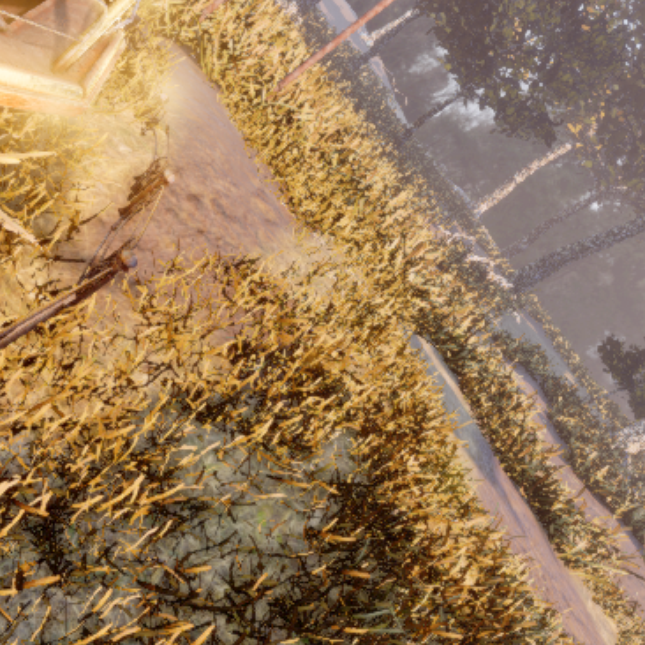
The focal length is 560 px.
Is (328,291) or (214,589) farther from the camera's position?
(328,291)

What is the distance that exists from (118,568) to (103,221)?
3623mm

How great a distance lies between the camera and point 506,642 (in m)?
6.12

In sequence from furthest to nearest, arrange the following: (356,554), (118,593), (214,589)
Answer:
(356,554) → (214,589) → (118,593)

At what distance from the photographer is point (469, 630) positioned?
5.79 meters

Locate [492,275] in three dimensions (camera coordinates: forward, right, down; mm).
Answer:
(36631, 10013, -3005)

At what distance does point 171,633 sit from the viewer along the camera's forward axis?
384 centimetres

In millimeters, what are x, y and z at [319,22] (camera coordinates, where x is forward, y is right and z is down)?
(54807, -524, -29774)

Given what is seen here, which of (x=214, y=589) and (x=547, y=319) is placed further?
(x=547, y=319)

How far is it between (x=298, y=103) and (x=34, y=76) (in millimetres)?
10275

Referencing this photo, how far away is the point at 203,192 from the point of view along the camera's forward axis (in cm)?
746

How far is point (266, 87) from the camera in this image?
37.5ft

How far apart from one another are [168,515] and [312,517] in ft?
4.90

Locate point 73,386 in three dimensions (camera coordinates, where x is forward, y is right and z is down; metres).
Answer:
(4.23, -1.98, 0.50)

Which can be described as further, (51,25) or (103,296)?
(103,296)

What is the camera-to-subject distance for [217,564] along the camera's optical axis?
440 cm

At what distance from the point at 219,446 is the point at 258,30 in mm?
11597

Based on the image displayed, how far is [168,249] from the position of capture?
252 inches

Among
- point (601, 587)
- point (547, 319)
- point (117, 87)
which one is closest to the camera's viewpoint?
point (117, 87)

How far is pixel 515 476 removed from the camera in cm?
1295

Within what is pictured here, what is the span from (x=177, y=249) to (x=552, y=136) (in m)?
39.0

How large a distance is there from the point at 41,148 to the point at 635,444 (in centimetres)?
3306

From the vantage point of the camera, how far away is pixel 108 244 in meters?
5.25
